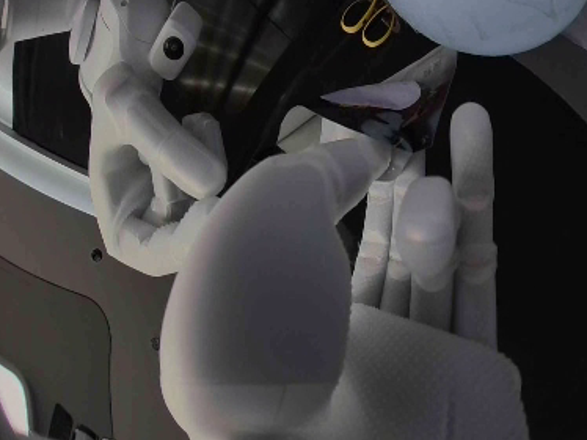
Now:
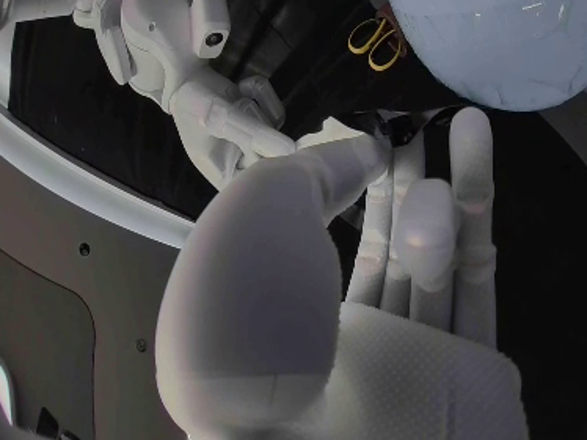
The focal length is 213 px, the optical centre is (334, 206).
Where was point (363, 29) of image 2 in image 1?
[355, 8]
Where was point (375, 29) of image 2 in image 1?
[368, 6]
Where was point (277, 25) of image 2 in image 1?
[274, 18]
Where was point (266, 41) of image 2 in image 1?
[264, 35]
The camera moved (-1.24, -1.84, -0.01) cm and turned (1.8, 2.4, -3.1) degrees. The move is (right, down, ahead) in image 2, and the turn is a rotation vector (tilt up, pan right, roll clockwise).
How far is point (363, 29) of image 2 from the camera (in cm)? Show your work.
Match in image 1: (355, 8)
Lens distortion: too large to triangulate
Depth ~ 34.7 cm
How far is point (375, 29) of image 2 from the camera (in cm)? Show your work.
Match in image 1: (368, 6)
Lens distortion: too large to triangulate
Depth ~ 33.9 cm
